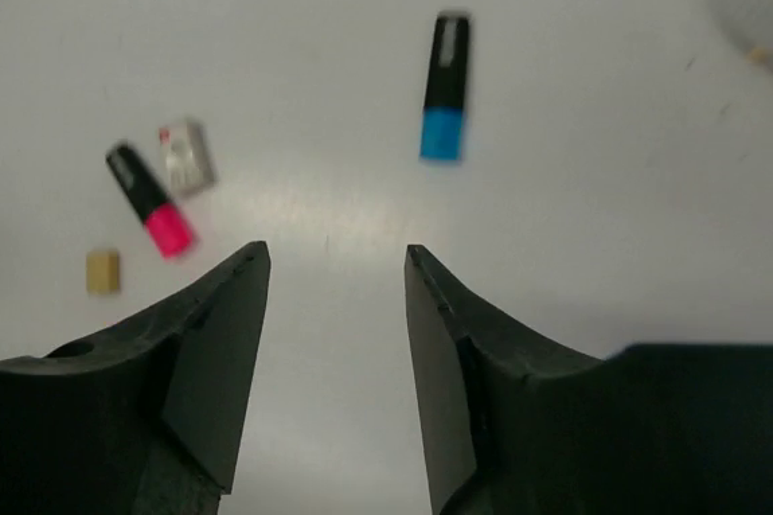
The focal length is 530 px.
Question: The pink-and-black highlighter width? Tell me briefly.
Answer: Maybe 1.0 inches.

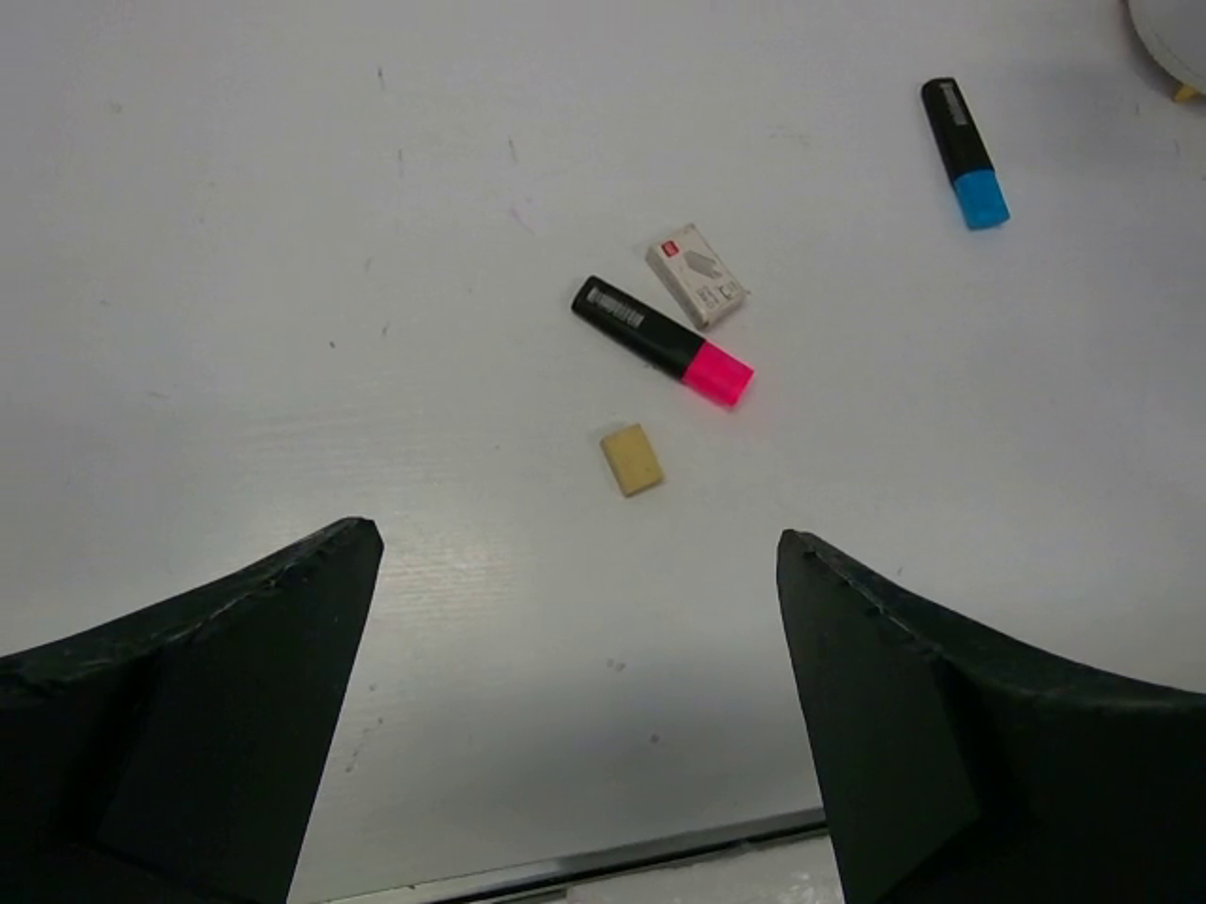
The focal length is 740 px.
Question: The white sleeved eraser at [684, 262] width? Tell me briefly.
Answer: Maybe 1.3 inches.

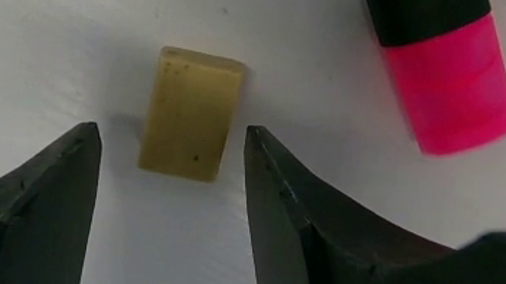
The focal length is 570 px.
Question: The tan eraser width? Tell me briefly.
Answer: Maybe 0.8 inches.

